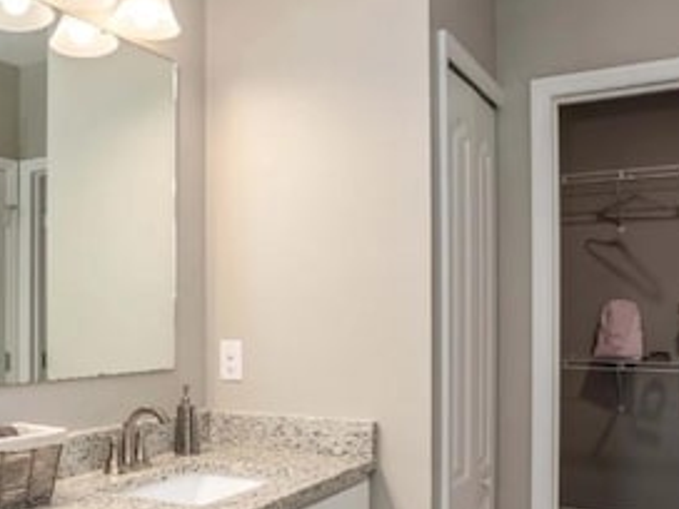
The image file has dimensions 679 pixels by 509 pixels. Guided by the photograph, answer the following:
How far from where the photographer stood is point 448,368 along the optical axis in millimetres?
2199

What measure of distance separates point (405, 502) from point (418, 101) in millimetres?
1091

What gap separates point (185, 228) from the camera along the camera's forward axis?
2320mm

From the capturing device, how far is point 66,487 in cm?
170

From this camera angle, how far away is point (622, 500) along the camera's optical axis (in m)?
4.59

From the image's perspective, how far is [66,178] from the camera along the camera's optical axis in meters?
1.96

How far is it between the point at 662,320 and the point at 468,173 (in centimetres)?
257

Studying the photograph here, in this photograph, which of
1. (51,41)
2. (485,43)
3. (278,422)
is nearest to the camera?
(51,41)

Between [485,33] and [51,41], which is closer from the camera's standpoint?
[51,41]

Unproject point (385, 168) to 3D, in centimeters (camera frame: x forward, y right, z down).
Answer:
(219, 12, -23)

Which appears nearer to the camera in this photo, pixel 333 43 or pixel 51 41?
pixel 51 41

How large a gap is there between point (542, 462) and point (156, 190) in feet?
5.14

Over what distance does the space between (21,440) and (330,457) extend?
36.9 inches

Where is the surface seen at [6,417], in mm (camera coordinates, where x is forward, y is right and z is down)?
(1689, -774, 379)

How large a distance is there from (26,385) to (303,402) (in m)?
0.81

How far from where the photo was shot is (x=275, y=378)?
2.28 metres

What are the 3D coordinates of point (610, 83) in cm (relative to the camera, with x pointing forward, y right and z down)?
(269, 86, -54)

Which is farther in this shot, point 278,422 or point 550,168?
point 550,168

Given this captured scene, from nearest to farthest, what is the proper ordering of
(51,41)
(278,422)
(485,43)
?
(51,41) → (278,422) → (485,43)

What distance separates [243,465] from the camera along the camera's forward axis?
79.3 inches

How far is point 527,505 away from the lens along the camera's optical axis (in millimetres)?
2671

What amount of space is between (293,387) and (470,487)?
25.8 inches

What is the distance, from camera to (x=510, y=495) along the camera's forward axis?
8.84 ft
